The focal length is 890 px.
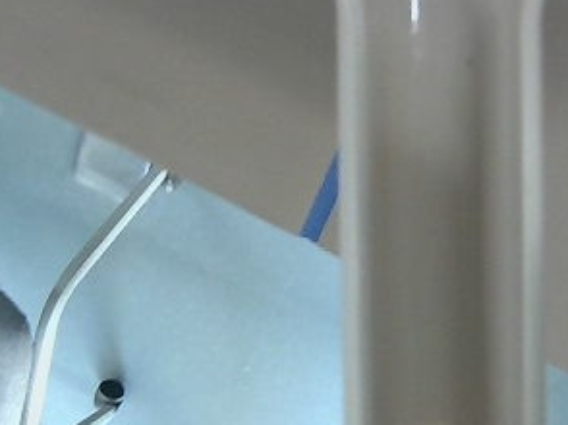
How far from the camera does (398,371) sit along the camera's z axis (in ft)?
0.474

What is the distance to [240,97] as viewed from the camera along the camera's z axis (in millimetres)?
411

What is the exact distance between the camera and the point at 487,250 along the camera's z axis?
143mm

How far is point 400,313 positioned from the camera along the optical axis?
0.476ft

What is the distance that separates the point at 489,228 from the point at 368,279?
0.070 feet

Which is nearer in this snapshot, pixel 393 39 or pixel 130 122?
pixel 393 39

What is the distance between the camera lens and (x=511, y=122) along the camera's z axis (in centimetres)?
14.2

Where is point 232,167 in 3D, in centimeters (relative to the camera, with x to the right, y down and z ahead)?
(-2.3, -2.1, 42.4)

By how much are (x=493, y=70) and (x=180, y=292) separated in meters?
1.298

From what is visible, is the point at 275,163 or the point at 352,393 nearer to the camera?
the point at 352,393

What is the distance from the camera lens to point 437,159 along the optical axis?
0.146 meters

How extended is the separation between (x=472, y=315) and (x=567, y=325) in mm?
281

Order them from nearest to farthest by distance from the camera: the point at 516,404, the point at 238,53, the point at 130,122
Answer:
the point at 516,404
the point at 238,53
the point at 130,122

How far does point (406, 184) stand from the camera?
0.479 feet

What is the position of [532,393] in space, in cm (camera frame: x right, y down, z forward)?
(3.9, 2.9, 13.7)

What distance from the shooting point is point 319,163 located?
41.1 cm

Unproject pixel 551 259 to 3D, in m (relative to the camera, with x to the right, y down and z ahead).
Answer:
(0.121, 0.021, 0.396)

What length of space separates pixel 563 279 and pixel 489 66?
0.273m

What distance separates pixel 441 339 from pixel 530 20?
0.176ft

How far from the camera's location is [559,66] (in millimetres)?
365

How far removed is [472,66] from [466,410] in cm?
5.7

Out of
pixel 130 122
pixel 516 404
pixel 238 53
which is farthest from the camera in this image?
pixel 130 122

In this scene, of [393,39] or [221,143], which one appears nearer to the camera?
[393,39]
